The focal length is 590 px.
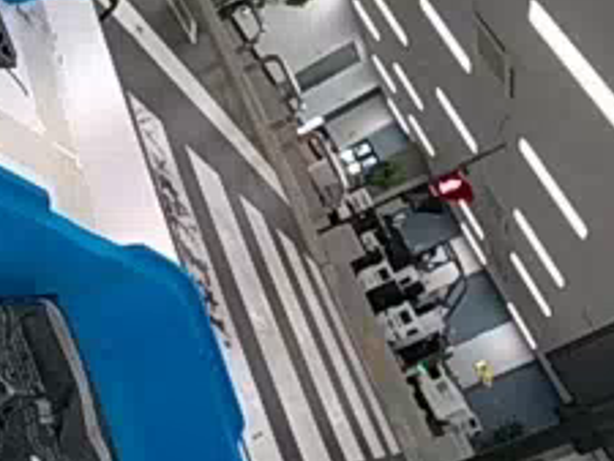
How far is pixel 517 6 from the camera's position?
16.650 ft

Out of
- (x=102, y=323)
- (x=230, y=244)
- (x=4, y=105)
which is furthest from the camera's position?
(x=230, y=244)

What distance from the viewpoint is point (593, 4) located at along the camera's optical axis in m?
4.02

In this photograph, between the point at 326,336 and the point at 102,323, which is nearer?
the point at 102,323

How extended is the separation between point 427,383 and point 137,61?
673.8cm

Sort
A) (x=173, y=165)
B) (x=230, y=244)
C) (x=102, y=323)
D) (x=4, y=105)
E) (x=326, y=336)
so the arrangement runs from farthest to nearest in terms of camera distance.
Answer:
(x=326, y=336) > (x=230, y=244) > (x=173, y=165) > (x=4, y=105) > (x=102, y=323)

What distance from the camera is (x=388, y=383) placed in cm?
748.5

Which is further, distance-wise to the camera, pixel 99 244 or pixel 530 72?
pixel 530 72

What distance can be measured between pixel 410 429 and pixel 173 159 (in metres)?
4.97

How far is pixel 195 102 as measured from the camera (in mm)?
5095

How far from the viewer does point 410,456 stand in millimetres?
6571

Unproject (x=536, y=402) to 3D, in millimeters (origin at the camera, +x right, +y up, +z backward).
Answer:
(4616, -3520, -12798)

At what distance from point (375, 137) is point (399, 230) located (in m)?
1.84

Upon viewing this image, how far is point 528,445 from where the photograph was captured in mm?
1460

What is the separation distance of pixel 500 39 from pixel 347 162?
3.51 m

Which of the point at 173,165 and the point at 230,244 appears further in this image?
the point at 230,244

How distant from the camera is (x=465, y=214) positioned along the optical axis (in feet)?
34.42

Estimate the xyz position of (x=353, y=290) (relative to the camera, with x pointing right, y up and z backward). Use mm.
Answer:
(586, -802, -8085)

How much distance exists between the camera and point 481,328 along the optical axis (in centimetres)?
1180.3

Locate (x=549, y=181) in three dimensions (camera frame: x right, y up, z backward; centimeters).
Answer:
(250.0, 51.6, -654.9)

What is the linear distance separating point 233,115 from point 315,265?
6.462 ft

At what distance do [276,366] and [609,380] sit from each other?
7.597 ft

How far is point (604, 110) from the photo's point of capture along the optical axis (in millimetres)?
4570
